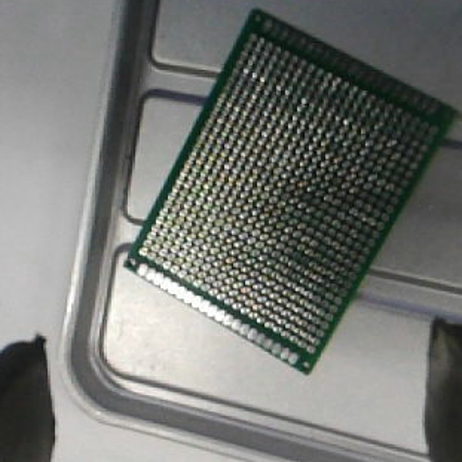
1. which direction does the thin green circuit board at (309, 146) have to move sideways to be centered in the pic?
Left.
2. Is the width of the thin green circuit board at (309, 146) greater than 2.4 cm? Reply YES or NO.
YES.
